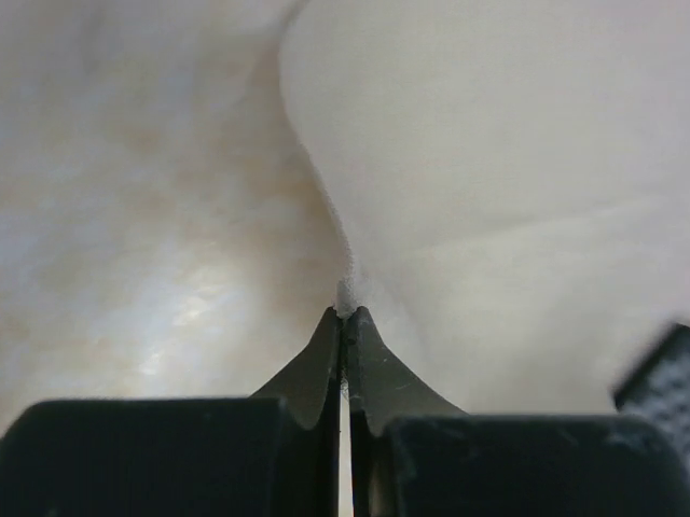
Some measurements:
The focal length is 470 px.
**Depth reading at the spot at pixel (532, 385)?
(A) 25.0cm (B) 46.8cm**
(B)

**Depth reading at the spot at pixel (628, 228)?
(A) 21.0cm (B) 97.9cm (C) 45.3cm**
(C)

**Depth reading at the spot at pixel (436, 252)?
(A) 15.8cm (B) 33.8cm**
(B)

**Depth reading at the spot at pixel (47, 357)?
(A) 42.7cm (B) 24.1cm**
(B)

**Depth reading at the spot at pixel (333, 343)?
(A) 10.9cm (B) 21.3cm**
(A)

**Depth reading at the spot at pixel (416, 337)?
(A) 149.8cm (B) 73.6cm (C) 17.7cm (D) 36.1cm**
(D)

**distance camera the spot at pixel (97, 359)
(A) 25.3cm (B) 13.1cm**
(A)

